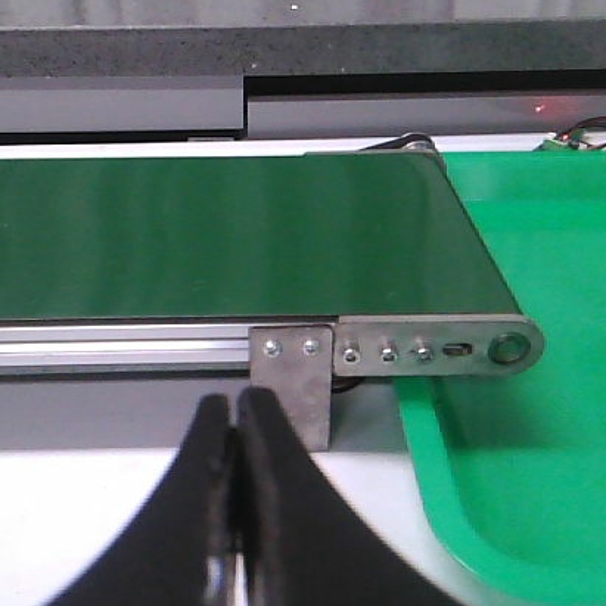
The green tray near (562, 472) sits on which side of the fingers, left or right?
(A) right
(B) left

(A)

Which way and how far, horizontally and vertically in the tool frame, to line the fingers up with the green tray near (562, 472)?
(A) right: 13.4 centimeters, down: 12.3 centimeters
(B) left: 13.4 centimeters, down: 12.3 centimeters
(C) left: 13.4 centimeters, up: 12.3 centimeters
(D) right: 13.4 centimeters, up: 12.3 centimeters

(A)

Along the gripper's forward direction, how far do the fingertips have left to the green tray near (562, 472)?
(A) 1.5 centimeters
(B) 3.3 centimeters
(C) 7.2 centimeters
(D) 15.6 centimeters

(D)

